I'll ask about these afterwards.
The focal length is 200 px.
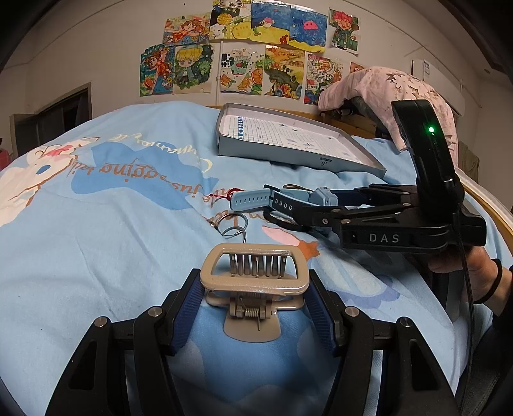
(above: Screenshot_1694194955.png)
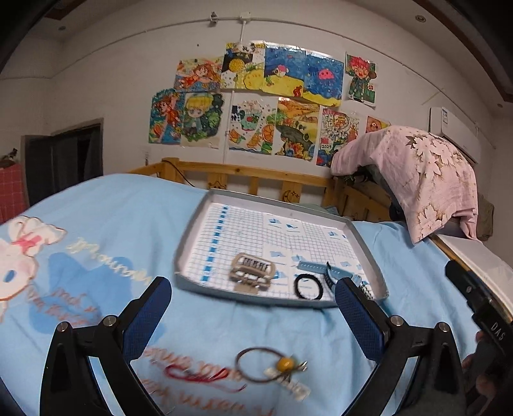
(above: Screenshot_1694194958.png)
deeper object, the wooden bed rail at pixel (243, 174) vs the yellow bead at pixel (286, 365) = wooden bed rail
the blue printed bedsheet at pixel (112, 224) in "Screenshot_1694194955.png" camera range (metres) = 0.123
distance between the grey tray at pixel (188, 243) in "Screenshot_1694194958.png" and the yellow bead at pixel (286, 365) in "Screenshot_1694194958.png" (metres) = 0.232
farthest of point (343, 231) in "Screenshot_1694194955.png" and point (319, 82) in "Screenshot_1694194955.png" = point (319, 82) in "Screenshot_1694194955.png"
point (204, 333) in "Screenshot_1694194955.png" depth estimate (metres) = 0.090
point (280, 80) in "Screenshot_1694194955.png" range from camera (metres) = 0.997
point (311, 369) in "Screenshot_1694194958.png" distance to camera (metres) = 0.169
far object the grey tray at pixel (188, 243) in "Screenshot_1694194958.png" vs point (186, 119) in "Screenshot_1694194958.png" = point (186, 119) in "Screenshot_1694194958.png"
